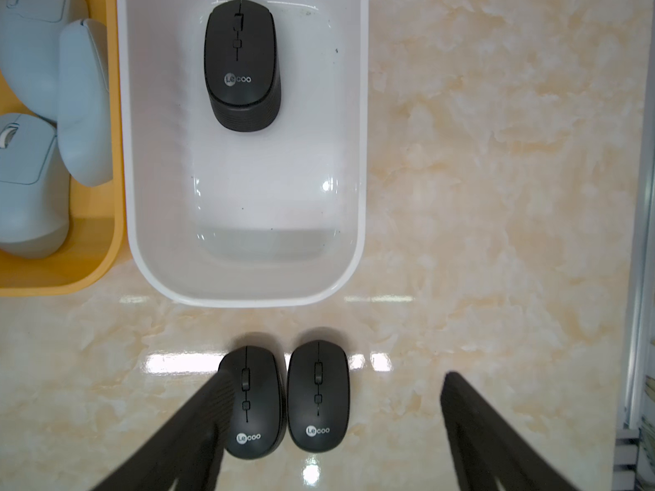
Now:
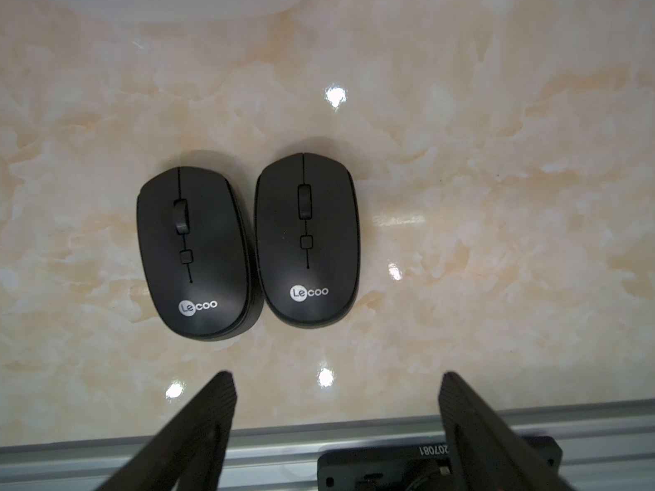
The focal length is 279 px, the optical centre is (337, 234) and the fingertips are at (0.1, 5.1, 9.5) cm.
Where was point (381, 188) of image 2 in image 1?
[364, 357]
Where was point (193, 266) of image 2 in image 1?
[249, 411]
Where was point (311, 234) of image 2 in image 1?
[321, 393]
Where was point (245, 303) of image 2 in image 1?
[277, 435]
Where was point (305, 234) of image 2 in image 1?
[317, 394]
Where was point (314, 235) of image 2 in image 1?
[323, 395]
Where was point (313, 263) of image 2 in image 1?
[321, 412]
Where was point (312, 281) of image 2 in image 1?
[320, 423]
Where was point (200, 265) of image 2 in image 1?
[253, 411]
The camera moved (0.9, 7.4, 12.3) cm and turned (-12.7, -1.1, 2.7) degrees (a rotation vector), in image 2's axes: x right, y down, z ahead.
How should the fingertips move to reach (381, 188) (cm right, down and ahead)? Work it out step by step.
Same point in image 1: (364, 357)
Lens distortion: small, but non-square pixels can throw off triangulation
Estimated depth: about 16.8 cm
Right of the camera: about 2.6 cm
Down from the camera: about -2.6 cm
Offset = (right, down, depth) - fingertips = (2.6, -2.6, 16.8) - (0.1, 5.1, 9.5) = (2.5, -7.7, 7.3) cm
Is that point where the fingertips would close? no
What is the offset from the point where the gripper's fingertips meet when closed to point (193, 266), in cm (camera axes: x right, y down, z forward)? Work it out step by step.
Same point in image 1: (249, 411)
Lens distortion: small
With the camera's turn undone = (249, 411) rotated by (12.7, 1.1, -2.7) degrees = (270, 336)
Parallax in x = 270 - 193 = 77 px
Pixels from centre = 270 - 337 = -67 px
Depth = (focal length * move right - pixels from centre * move ahead) / parallax = (279 * 0.9 - (-67) * 12.3) / 77 = (251.1 - (-824.1)) / 77 = 1075.2 / 77 = 14.0 cm
Right of the camera = (x - centre x) * depth / focal length = (193 - 337) * 14.0 / 279 = -7.2 cm
Down from the camera = (y - centre y) * depth / focal length = (266 - 234) * 14.0 / 279 = 1.6 cm
Offset = (right, down, depth) - fingertips = (-7.2, 1.6, 14.0) - (0.1, 5.1, 9.5) = (-7.3, -3.5, 4.5) cm
Is that point where the fingertips would close? no
